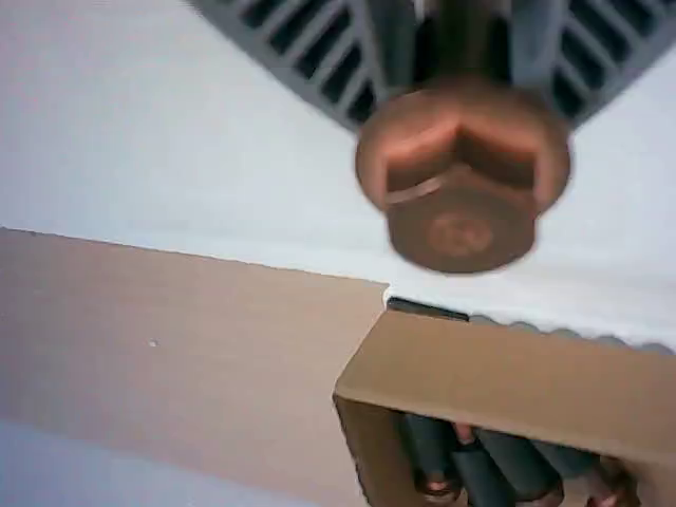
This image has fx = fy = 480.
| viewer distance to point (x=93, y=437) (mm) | 214 |
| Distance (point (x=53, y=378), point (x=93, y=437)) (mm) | 37 |
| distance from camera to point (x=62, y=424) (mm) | 214 |
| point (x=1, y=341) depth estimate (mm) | 230 |
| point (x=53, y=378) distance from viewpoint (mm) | 226 |
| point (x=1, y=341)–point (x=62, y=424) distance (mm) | 54 |
